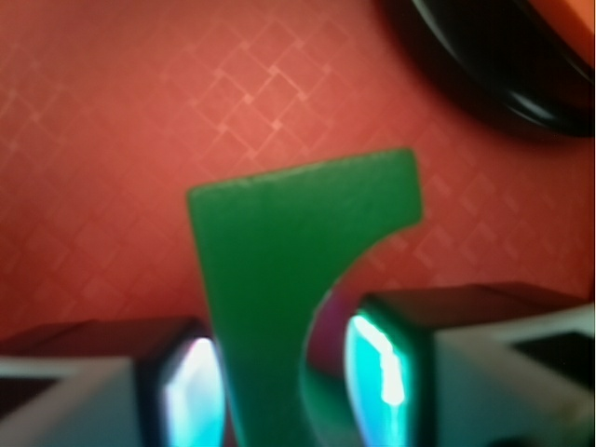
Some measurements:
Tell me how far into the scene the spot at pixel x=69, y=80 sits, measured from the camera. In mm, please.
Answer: 62 millimetres
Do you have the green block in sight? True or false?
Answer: true
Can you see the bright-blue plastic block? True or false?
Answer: false
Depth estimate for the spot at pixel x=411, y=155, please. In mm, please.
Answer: 68 millimetres
